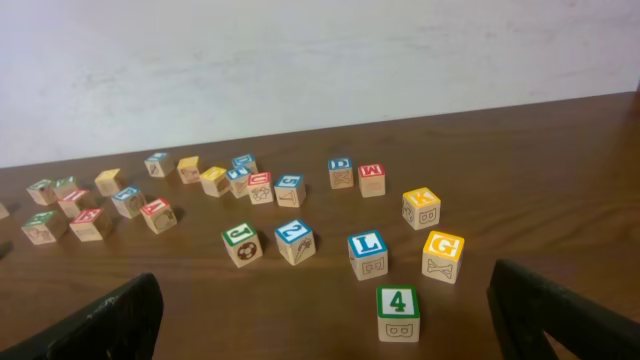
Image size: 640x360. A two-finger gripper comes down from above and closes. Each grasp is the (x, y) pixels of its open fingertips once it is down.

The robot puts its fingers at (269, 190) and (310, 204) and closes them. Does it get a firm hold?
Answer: No

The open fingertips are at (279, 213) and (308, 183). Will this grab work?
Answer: Yes

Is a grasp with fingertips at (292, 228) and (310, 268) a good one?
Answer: Yes

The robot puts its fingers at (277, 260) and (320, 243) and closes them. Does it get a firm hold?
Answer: Yes

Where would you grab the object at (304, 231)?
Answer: [[275, 260], [316, 235]]

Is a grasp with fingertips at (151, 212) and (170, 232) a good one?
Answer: Yes

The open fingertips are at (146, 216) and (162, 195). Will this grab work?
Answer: No

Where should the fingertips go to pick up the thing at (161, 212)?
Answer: [[135, 229], [187, 211]]

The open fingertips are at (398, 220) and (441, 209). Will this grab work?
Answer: Yes

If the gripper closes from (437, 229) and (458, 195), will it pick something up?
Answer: No

